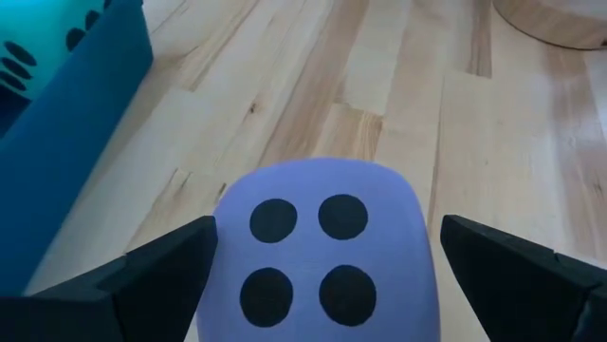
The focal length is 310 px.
Starting at the camera, which would the arm touch after the shorter straight move, the turquoise die at (45, 25) or the purple die at (321, 276)? -> the purple die
In a horizontally flipped copy of this photo, which side would the turquoise die at (45, 25) be on compared with the purple die at (321, 276), left or right? -> right
Suppose both were swapped for identical balls at the same spots. Which ball would appear larger, the turquoise die at (45, 25) or the purple die at (321, 276)? -> the purple die
If the image were flipped vertically, which would be further left, the turquoise die at (45, 25) or the purple die at (321, 276)? -> the turquoise die
